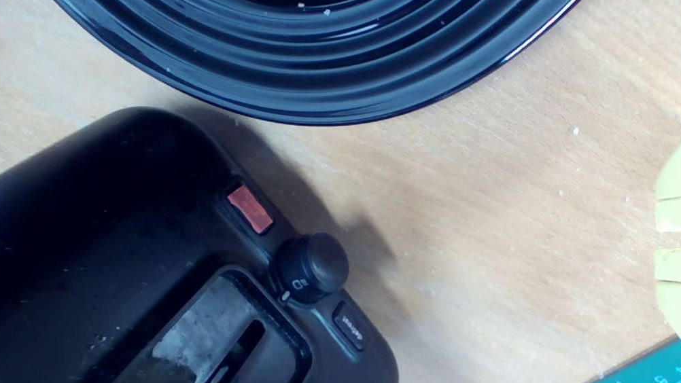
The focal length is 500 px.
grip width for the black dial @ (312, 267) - 4 centimeters
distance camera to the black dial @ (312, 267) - 24 centimeters
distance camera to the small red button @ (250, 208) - 24 centimeters
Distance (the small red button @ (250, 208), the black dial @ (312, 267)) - 4 centimeters
